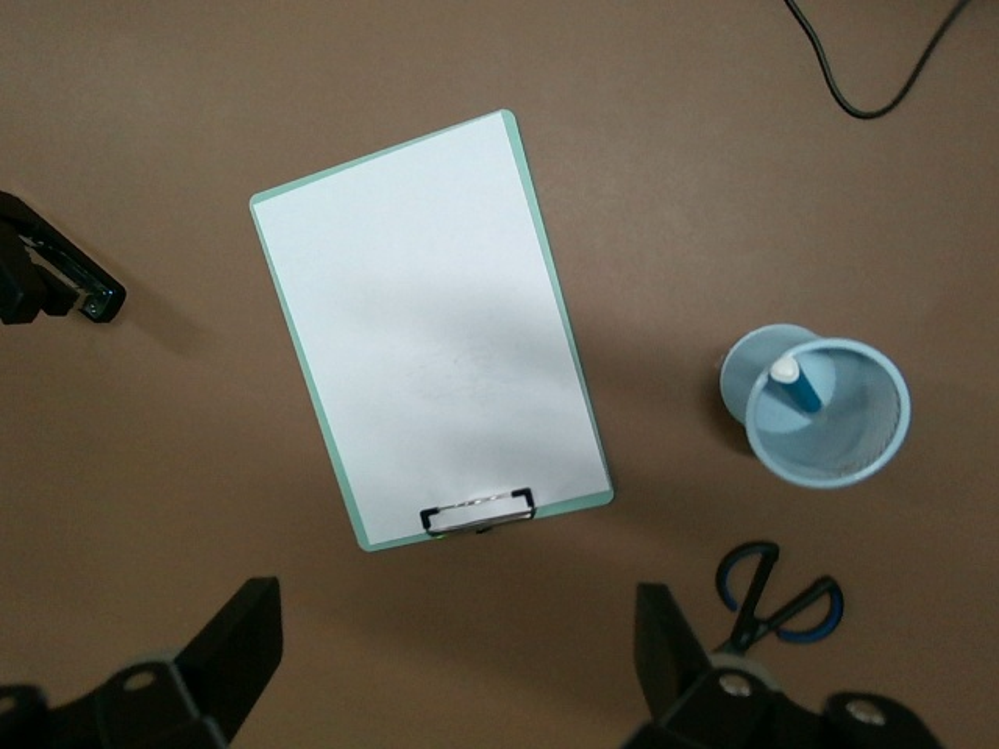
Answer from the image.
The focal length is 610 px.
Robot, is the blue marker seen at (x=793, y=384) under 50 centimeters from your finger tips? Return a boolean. True
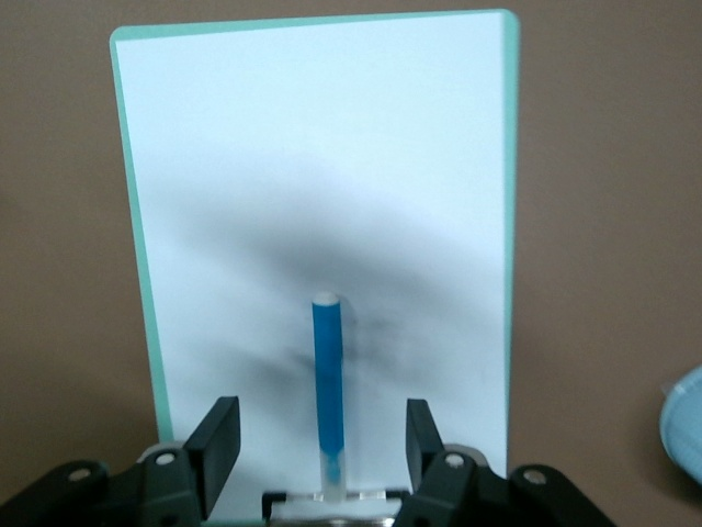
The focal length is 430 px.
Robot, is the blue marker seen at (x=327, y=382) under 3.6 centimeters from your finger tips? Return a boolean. False
